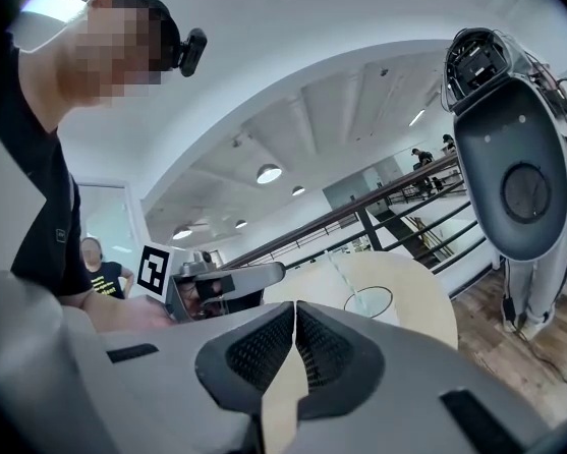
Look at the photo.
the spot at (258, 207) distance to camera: 685 cm.
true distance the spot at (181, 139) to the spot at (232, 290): 187 cm.
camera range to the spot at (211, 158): 357 cm.
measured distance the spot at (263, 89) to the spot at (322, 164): 543 cm.
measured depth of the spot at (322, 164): 599 cm.
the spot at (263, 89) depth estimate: 107 cm.
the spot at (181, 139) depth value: 136 cm.
